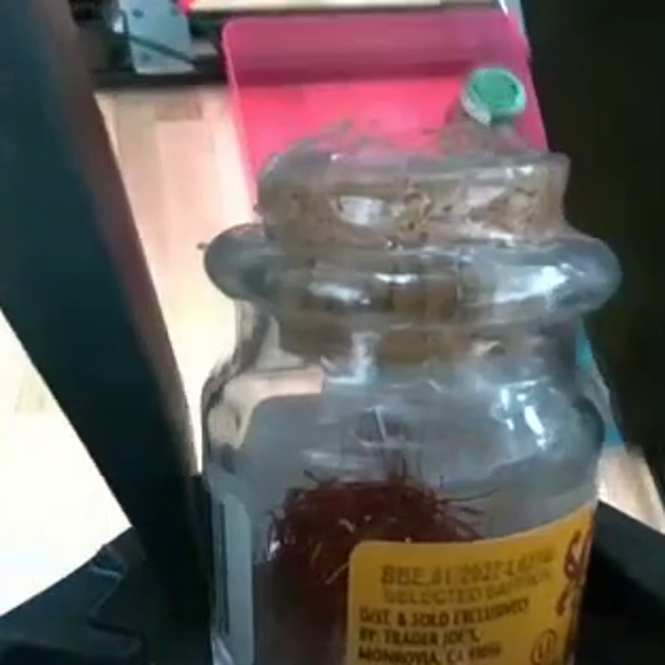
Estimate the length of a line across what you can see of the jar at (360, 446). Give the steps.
True span ≈ 3.7 cm
Endpoints: (204, 443), (597, 452)
Span in the image = √((597 − 204)² + (452 − 443)²) = 393 px
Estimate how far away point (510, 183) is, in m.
0.06
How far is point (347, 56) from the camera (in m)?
0.60
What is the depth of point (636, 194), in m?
0.07
